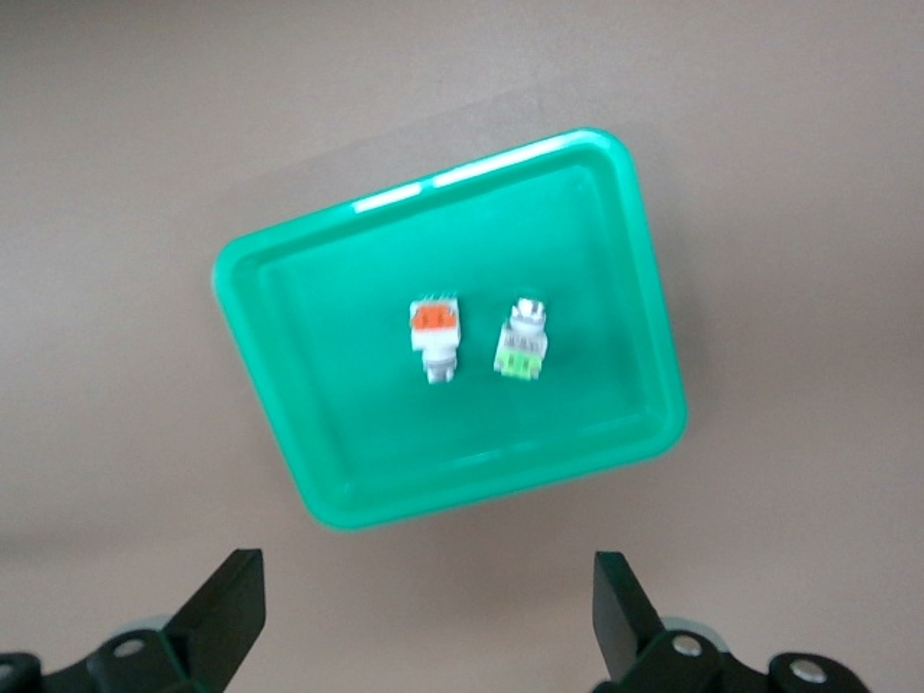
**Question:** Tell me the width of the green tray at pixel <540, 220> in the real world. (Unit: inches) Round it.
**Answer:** 13 inches

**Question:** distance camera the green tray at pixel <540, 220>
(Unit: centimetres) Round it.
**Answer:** 44 centimetres

